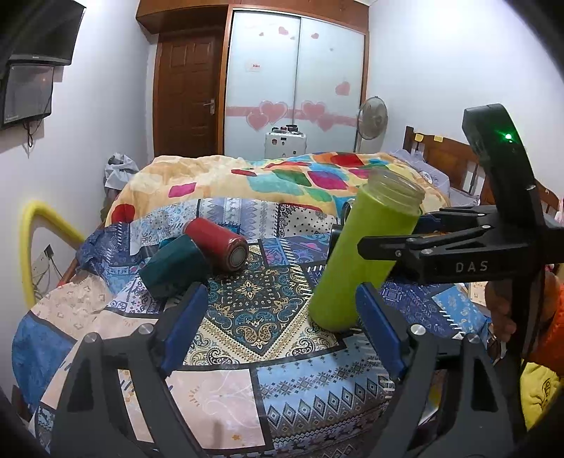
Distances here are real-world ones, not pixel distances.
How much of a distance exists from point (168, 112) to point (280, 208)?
251.6 cm

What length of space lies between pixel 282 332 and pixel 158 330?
0.610 ft

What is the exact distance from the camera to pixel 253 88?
1805 millimetres

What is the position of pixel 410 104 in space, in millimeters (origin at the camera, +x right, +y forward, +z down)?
(1106, 1418, -1064)

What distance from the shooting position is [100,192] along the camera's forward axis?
48.93 inches

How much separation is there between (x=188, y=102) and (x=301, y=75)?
1.40 m

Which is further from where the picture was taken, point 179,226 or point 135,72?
point 135,72

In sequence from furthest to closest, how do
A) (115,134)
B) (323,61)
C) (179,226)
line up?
(323,61)
(115,134)
(179,226)

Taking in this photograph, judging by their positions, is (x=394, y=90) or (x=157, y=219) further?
(x=394, y=90)

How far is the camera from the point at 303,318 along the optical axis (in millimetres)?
250

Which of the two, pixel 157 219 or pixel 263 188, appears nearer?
pixel 157 219

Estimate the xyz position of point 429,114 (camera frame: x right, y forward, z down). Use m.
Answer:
(1.155, 1.241, -0.887)

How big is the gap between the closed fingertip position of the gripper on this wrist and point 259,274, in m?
0.20

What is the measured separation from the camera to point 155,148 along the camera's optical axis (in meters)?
2.33

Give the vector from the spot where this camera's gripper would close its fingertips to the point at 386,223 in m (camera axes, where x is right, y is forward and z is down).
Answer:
(0.081, 0.024, -0.037)

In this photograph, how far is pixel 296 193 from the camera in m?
0.68

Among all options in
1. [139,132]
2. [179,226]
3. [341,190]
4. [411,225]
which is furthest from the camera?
[139,132]

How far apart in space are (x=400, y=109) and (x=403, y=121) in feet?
0.44

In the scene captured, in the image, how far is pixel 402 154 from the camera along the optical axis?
4.252ft

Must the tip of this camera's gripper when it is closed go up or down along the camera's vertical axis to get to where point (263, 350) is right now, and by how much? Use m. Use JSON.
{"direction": "down", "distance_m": 0.099}

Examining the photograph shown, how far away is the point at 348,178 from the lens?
938mm

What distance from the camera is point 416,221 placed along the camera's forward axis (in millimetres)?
154

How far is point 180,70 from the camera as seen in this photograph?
1.94 meters

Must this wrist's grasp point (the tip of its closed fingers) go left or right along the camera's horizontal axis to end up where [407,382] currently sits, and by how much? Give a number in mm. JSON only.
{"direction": "right", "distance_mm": 40}

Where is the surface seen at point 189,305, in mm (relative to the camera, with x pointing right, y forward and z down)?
(-44, 92, 37)

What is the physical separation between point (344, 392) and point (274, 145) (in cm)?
183.0

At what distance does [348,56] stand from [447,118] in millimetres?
1363
